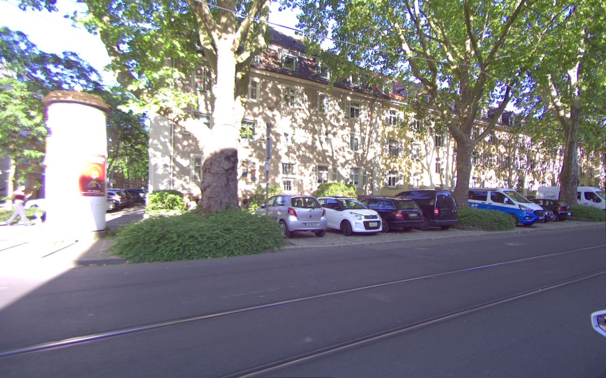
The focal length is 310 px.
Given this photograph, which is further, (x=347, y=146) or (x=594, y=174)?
(x=594, y=174)

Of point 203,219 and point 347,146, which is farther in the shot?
point 347,146

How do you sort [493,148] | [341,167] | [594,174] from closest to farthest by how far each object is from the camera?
[341,167], [493,148], [594,174]

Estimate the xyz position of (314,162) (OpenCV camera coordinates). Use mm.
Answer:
(778, -2309, 25746)

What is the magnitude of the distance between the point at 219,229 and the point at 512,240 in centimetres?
965

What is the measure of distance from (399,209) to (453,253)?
4601mm

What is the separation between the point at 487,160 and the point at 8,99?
44572mm

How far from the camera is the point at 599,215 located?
21.9 meters

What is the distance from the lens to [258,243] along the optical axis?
843cm

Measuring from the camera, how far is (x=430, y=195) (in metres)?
13.9

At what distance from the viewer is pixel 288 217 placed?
1042cm

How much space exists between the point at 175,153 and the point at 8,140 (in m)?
7.90

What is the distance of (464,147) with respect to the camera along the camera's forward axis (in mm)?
16624

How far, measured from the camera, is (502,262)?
717 cm

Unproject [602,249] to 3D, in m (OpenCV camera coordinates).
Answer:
(8.53, 1.62, 8.94)

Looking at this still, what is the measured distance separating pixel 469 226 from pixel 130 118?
28194 mm

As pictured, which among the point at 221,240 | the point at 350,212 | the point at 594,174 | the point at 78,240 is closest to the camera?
the point at 221,240

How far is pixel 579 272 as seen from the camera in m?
6.22

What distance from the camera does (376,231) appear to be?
12512 mm

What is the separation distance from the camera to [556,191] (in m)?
23.3

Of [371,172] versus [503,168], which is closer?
[371,172]

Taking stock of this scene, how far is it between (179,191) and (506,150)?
4128 cm

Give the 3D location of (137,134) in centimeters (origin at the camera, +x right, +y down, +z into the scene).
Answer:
(-1855, -604, 3440)
